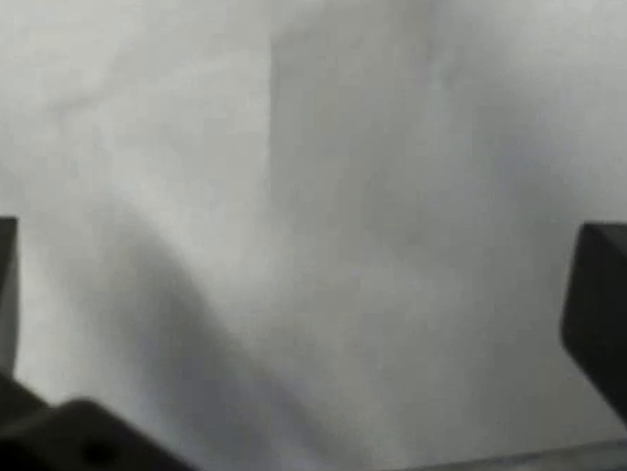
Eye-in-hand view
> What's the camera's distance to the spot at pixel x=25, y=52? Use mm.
182 mm
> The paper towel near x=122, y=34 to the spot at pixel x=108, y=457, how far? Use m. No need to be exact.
0.11 m
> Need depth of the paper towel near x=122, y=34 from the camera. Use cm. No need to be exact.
18 cm
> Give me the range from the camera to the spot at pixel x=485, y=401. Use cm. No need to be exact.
24 cm
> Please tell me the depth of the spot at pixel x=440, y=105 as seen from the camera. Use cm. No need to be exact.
21 cm
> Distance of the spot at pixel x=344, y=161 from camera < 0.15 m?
no
